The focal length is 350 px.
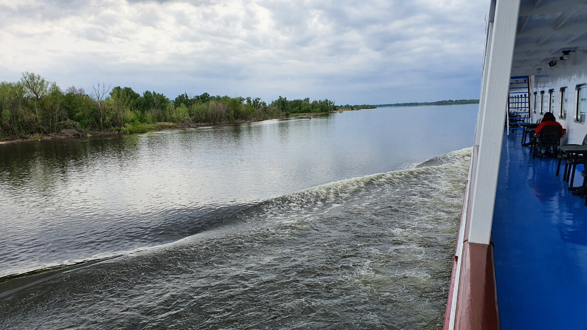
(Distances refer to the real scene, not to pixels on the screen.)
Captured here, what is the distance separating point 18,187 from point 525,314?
1764cm

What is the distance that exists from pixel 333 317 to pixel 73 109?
192 feet

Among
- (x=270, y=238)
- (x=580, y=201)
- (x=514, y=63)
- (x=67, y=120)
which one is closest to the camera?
(x=580, y=201)

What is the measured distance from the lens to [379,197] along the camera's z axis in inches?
421

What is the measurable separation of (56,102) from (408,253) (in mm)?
56823

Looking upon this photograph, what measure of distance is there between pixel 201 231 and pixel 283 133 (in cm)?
3147

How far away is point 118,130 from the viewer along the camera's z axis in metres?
53.9

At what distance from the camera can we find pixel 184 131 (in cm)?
5147

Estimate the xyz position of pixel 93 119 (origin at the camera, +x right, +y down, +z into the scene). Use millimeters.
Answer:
(-29844, -6867, 52719)

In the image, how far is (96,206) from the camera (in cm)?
1119

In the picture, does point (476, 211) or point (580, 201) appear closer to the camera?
point (476, 211)

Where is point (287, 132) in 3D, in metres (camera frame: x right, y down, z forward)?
(-0.65, -3.73, 40.75)

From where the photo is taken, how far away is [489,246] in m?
2.40

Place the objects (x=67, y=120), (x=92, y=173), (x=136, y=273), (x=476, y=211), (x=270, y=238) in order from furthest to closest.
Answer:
(x=67, y=120) → (x=92, y=173) → (x=270, y=238) → (x=136, y=273) → (x=476, y=211)

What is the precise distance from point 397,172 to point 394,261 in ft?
27.7

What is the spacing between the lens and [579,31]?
203 inches

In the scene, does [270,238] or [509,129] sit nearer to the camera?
[270,238]

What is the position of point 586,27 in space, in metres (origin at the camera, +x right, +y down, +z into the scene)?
(4.23, -1.99, 5.09)

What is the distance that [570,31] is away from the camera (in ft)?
17.3

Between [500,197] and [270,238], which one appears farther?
[270,238]

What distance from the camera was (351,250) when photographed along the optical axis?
678 centimetres

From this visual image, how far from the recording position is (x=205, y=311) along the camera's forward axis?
5.08 meters

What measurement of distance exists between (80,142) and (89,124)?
15.0m
